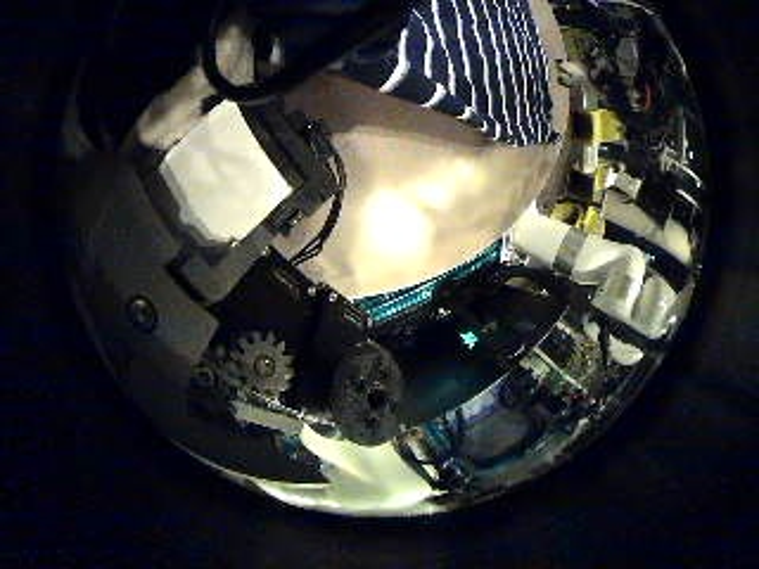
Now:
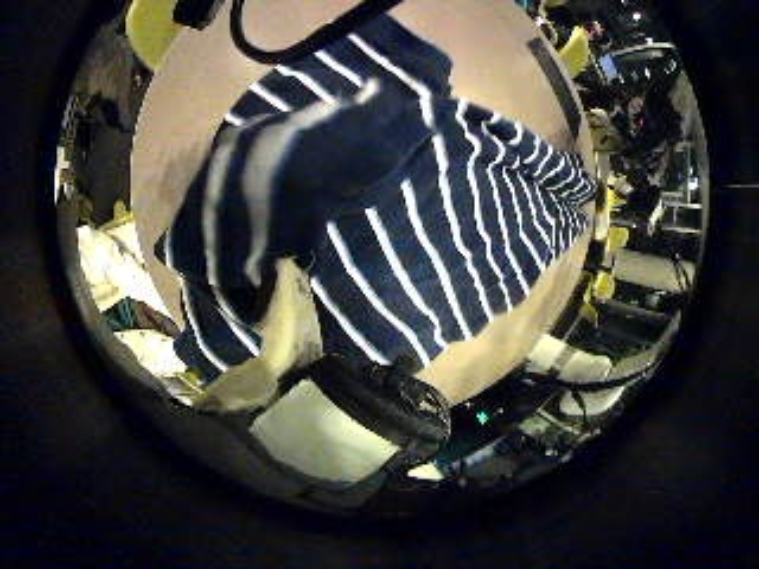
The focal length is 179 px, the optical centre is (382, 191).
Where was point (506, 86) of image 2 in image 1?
out of view
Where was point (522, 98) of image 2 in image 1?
out of view
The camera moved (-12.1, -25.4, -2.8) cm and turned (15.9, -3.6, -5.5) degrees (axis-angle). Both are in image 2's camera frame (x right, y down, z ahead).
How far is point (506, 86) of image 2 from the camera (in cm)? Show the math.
Match in image 1: out of view, so can't triangulate
Estimated depth ≈ 17.5 cm
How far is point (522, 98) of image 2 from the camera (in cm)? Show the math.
Match in image 1: out of view, so can't triangulate
Estimated depth ≈ 18.5 cm
